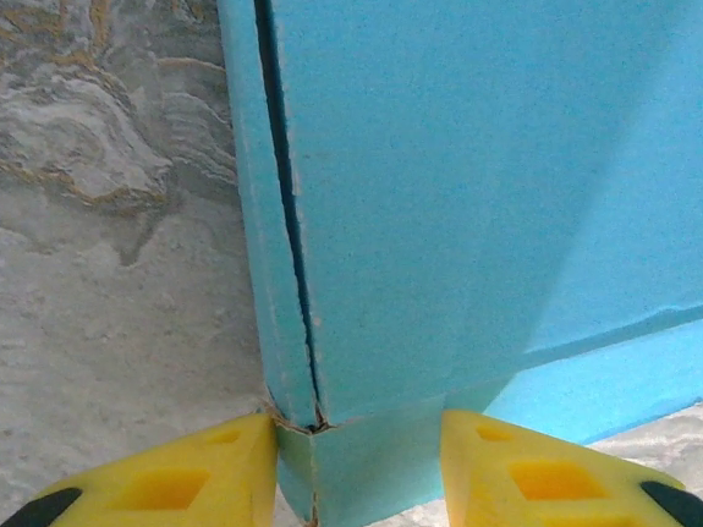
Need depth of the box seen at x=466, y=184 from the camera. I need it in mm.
That's 92 mm.
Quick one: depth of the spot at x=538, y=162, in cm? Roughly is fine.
It's roughly 10 cm from the lens.
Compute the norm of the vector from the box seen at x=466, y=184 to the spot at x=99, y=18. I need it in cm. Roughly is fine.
Approximately 8 cm.
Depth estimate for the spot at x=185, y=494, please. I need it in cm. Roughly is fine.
The depth is 7 cm.
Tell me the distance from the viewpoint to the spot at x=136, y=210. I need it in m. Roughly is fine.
I'd estimate 0.10 m.
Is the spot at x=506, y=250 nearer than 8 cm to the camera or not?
No
